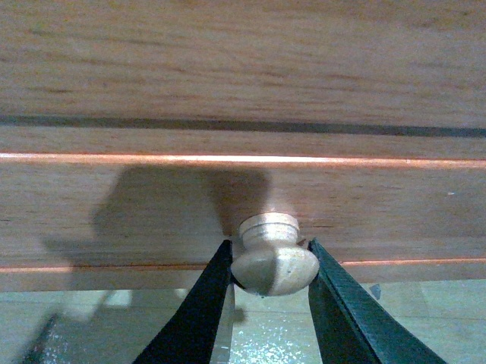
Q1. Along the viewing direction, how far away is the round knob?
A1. 7.5 cm

